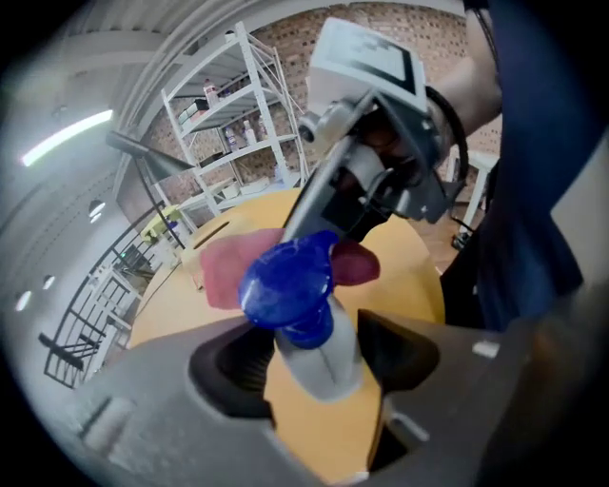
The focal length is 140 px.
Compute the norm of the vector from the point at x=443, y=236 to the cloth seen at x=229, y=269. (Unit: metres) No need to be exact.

Best guess: 1.69 metres.

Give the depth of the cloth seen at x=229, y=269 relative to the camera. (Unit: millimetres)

I'd say 101 millimetres.

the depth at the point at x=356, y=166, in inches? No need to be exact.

The depth is 3 inches.

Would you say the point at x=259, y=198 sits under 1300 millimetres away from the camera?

Yes.

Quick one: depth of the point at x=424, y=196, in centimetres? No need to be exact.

Depth: 10 centimetres.

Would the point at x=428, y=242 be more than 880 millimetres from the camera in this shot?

Yes.

